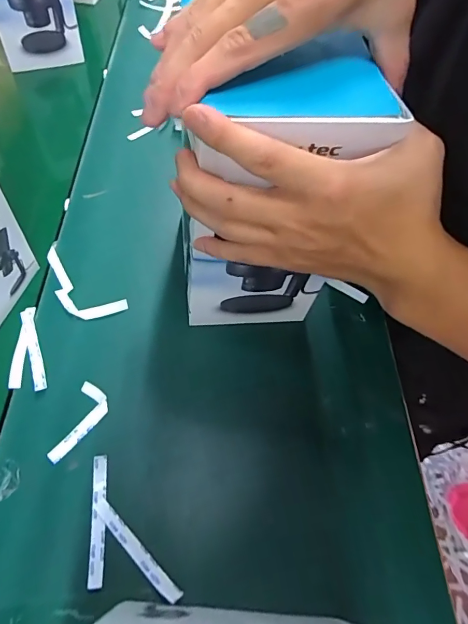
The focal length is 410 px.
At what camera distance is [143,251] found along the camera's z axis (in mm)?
449

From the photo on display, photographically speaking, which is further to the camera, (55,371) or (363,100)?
(55,371)

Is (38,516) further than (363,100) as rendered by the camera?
Yes

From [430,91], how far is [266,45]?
0.371 ft

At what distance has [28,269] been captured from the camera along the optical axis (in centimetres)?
40.0

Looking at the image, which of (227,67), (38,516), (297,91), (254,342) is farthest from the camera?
(254,342)

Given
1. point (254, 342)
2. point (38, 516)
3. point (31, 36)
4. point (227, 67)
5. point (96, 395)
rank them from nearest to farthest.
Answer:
1. point (227, 67)
2. point (38, 516)
3. point (96, 395)
4. point (254, 342)
5. point (31, 36)

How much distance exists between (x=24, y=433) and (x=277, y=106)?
30.8 cm

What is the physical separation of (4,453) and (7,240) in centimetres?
18.2

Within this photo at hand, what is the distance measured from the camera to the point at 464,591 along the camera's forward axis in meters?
1.001

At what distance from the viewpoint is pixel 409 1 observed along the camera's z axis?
8.32 inches

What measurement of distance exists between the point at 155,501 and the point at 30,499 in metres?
0.094

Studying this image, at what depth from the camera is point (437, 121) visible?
248 mm

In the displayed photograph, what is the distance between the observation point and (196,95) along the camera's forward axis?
20.1 cm

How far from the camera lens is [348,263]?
247mm

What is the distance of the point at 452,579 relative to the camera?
1000 millimetres

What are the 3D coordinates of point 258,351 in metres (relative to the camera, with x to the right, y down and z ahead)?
(0.022, 0.036, 0.405)

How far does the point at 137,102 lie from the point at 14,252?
321 millimetres

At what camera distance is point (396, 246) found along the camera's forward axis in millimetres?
231

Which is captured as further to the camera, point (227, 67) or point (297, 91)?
point (297, 91)

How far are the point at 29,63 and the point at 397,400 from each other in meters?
0.685

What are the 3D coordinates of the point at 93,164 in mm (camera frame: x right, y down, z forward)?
(-177, -186, 488)

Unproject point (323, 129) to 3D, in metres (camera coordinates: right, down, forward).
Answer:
(0.047, -0.097, 0.217)
